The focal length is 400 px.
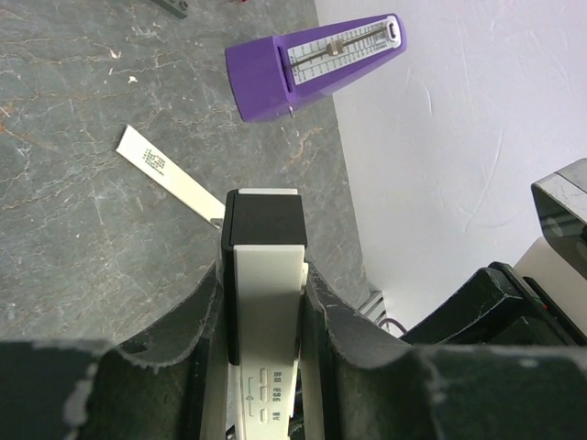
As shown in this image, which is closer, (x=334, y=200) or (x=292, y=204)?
(x=292, y=204)

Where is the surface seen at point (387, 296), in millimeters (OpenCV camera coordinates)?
(201, 164, 859)

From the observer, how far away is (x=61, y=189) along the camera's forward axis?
0.917ft

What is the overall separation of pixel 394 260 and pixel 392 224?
0.078 meters

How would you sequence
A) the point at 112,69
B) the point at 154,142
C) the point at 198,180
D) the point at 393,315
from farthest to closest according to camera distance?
the point at 393,315 → the point at 198,180 → the point at 154,142 → the point at 112,69

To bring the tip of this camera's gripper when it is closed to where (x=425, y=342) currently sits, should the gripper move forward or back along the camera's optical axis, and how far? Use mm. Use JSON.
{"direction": "forward", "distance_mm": 45}

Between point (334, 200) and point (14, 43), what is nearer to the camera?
point (14, 43)

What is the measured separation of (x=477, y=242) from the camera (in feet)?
2.503

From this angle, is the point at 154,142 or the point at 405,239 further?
the point at 405,239

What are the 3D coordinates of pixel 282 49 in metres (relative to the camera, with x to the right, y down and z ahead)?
(-0.013, -0.204, 0.472)

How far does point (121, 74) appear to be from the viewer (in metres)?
0.341

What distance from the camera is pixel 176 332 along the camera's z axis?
8.1cm

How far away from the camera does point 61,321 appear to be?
0.266 metres

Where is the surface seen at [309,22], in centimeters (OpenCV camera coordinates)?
(3.0, -37.2, 74.2)

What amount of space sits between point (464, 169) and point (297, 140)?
1.128 feet

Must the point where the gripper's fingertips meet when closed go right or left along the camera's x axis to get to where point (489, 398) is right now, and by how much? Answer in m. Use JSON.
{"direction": "right", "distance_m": 0.026}

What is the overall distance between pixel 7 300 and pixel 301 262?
0.229m

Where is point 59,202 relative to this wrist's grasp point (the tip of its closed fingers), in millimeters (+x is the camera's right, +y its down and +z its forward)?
(-160, -33, 128)

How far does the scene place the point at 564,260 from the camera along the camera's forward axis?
0.180 metres

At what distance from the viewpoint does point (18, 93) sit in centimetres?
26.2

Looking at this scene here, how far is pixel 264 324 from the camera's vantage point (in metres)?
0.118

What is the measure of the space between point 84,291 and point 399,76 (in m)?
0.710

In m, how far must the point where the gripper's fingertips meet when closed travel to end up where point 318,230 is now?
0.498

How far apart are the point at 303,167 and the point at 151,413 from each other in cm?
59.0

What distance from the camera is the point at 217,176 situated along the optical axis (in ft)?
1.439

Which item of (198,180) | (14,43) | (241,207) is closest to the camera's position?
(241,207)

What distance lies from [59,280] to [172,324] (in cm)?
23.0
